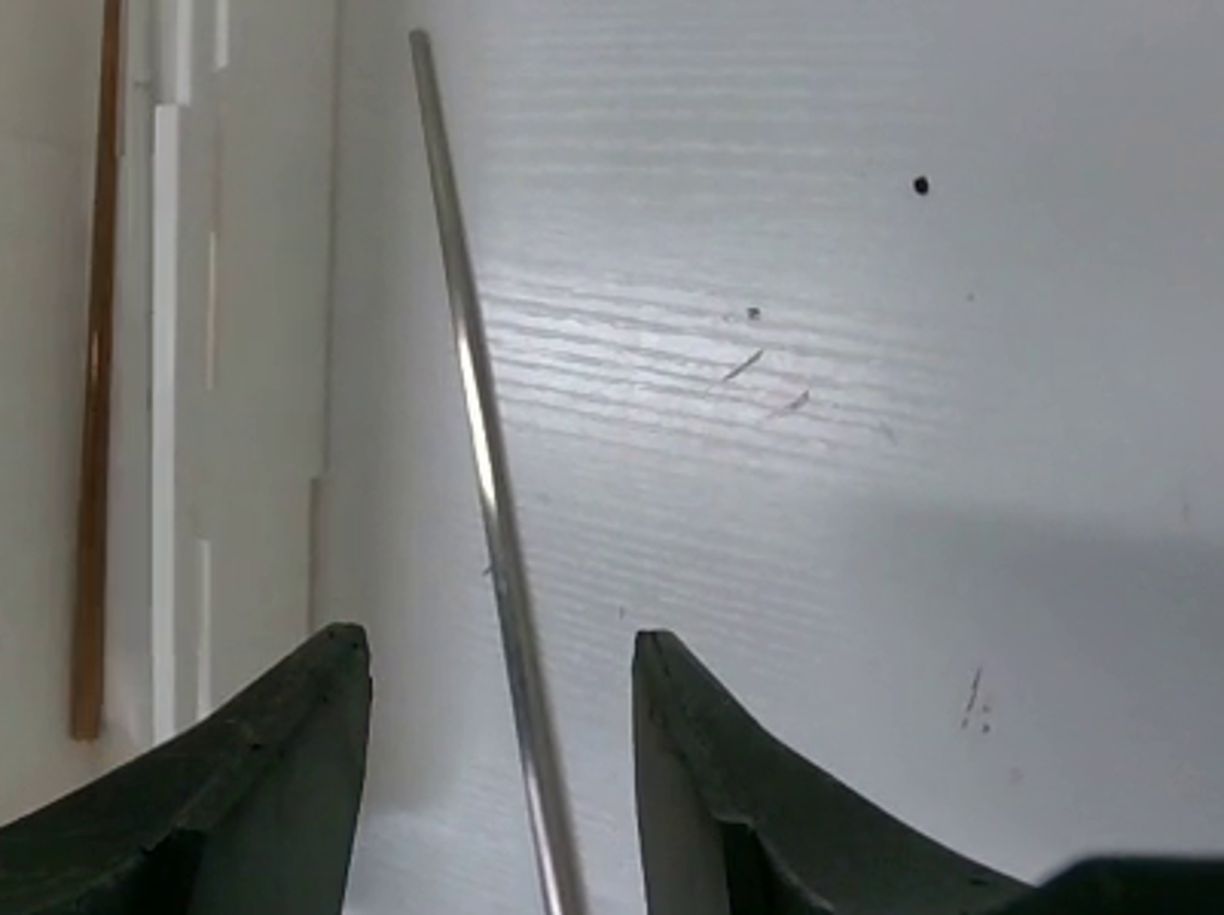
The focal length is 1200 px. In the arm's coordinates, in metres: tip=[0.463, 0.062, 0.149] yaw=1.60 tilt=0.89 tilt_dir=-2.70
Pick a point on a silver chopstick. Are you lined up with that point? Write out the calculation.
Silver chopstick: at (547, 797)
Going straight down, the gripper lands at: (780, 548)
Gap right in the picture ≈ -0.057 m
Gap up in the picture ≈ -0.065 m
Picture right, in the arm's axes = (cos(yaw), sin(yaw)) = (cos(1.60), sin(1.60)) = (-0.029, 1.000)
Picture up, in the arm's axes = (-sin(yaw), cos(yaw)) = (-1.000, -0.029)
Move = gap right × picture right + gap up × picture up = -0.057 × (-0.029, 1.000) + (-0.065) × (-1.000, -0.029) = (0.067, -0.055) m
Goal = tip + move = (0.463, 0.062) + (0.067, -0.055) = (0.530, 0.007) m
Distance to move = √(0.067² + (-0.055)²) = 0.087 m
Lined up (within 0.02 m)? 0.087 ≥ 0.02, so no
